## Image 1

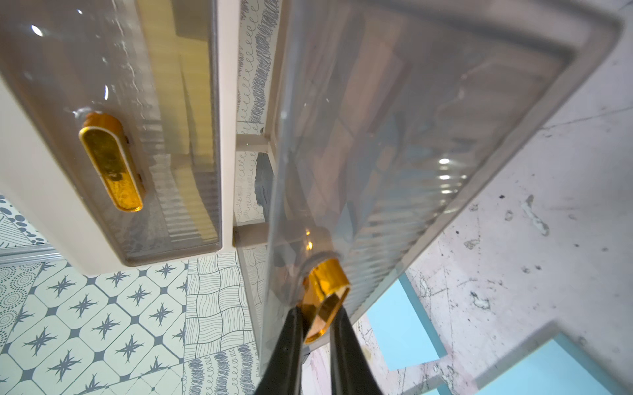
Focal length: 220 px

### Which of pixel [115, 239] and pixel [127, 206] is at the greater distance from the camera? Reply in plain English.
Measured from the camera, the farther of pixel [115, 239] and pixel [127, 206] is pixel [115, 239].

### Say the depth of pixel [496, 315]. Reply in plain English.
Pixel [496, 315] is at a depth of 5.8 in.

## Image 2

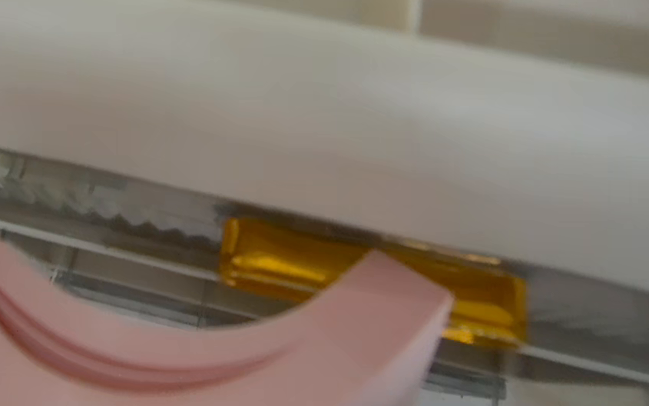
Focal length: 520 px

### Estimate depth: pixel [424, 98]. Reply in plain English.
The range from the camera to pixel [424, 98] is 2.0 in.

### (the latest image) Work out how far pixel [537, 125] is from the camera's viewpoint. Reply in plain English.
Looking through the camera, pixel [537, 125] is about 2.0 in away.

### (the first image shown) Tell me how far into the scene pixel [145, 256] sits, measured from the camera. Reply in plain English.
Looking through the camera, pixel [145, 256] is about 7.1 in away.

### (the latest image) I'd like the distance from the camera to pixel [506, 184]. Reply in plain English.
Relative to the camera, pixel [506, 184] sits at a depth of 2.3 in.

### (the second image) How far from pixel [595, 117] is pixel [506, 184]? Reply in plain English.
The Euclidean distance from pixel [506, 184] to pixel [595, 117] measures 0.4 in.

